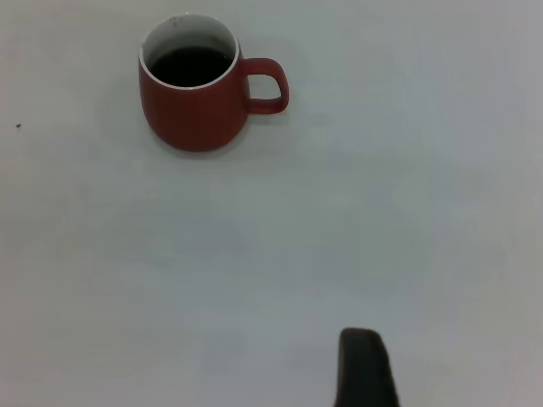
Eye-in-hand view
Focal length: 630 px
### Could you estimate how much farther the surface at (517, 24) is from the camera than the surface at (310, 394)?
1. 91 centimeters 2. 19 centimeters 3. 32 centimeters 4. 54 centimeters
2

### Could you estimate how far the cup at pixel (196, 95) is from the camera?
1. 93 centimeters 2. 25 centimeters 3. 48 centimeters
3

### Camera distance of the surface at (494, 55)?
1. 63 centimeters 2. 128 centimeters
1

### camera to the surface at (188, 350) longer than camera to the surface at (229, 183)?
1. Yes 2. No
2

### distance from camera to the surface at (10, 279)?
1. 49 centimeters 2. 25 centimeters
1

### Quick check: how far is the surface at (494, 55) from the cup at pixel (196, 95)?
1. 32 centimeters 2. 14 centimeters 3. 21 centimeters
1

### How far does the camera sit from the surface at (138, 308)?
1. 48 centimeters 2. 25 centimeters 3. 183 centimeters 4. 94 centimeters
1

